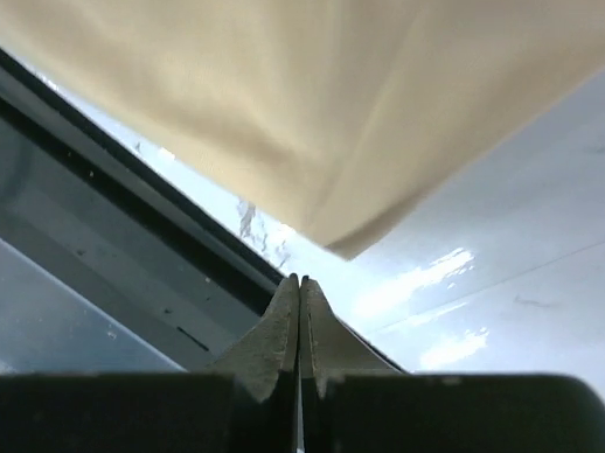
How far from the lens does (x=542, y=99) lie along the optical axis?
10.0 centimetres

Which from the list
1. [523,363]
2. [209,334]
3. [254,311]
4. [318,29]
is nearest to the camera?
[318,29]

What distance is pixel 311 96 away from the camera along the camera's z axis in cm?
11.6

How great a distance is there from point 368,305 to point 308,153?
0.09 meters

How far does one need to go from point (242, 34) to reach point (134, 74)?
0.04m

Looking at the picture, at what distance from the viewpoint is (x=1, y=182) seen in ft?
0.78

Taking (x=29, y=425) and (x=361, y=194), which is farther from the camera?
(x=361, y=194)

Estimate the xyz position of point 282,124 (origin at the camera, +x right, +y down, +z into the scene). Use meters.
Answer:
(-0.006, -0.028, 0.124)

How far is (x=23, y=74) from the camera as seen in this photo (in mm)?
181

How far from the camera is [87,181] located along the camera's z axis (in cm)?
21.2

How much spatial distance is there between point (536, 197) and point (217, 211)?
0.388 feet

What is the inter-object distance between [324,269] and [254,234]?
32 mm

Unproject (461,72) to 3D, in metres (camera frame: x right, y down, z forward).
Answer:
(0.036, -0.034, 0.102)

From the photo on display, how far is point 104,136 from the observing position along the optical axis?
18.8cm

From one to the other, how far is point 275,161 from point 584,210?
3.41 inches

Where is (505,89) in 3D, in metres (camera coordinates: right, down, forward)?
(0.045, -0.031, 0.101)

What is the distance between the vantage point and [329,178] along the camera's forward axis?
0.13 m

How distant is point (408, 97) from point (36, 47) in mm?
101

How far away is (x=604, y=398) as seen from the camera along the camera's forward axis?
0.564 ft

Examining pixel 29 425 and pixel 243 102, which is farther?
pixel 243 102

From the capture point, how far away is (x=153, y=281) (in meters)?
0.25

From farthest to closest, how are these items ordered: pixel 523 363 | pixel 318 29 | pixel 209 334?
1. pixel 209 334
2. pixel 523 363
3. pixel 318 29

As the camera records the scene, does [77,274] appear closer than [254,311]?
No
